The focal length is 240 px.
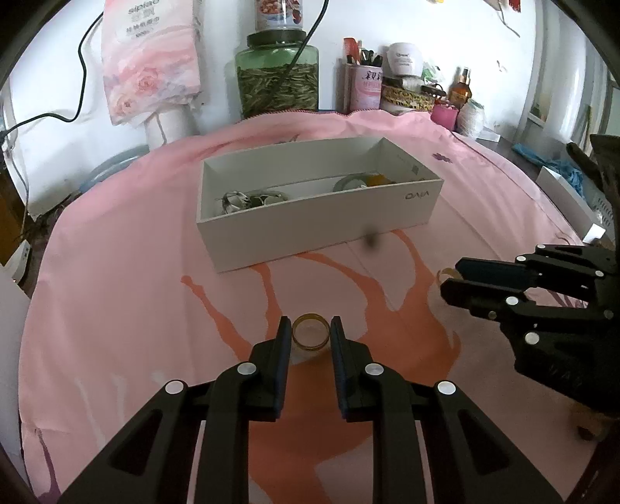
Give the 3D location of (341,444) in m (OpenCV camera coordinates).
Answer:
(0.015, 0.088, 0.092)

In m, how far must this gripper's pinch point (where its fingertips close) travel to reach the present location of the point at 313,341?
0.009

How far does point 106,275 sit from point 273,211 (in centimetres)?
16.5

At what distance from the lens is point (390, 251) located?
17.5 centimetres

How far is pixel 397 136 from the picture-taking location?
0.34m

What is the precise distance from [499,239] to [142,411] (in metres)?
0.29

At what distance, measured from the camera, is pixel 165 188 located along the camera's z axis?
229 millimetres

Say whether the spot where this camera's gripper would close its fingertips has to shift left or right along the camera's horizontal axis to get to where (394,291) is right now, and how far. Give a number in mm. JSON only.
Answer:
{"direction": "right", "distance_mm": 56}

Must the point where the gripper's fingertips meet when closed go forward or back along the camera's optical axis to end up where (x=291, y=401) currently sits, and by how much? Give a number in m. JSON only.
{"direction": "back", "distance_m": 0.024}

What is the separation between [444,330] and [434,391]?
8.0cm

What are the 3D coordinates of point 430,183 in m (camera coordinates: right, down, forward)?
(0.094, -0.062, 0.162)

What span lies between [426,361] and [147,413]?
138 mm

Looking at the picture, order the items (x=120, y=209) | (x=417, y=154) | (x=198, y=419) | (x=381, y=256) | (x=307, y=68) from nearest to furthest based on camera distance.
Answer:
1. (x=198, y=419)
2. (x=381, y=256)
3. (x=120, y=209)
4. (x=307, y=68)
5. (x=417, y=154)

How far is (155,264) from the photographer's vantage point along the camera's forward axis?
162 millimetres

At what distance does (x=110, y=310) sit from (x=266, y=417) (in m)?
0.16

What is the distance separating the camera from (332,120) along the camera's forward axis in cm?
31.6

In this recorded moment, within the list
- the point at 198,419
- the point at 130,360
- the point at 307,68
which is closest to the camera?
the point at 198,419

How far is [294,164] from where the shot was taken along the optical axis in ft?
0.70

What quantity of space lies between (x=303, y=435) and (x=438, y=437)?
0.227 feet

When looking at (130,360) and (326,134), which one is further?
(326,134)

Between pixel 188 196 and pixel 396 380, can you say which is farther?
pixel 188 196

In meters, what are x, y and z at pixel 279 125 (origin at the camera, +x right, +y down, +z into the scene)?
(-0.040, -0.177, 0.266)

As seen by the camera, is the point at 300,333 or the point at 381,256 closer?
the point at 300,333

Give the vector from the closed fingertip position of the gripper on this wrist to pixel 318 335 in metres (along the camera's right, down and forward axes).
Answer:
(0.005, 0.006, 0.001)

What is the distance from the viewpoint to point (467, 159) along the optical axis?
30.7 centimetres

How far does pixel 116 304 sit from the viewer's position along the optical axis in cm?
13.7

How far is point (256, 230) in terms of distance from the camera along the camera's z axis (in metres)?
0.14
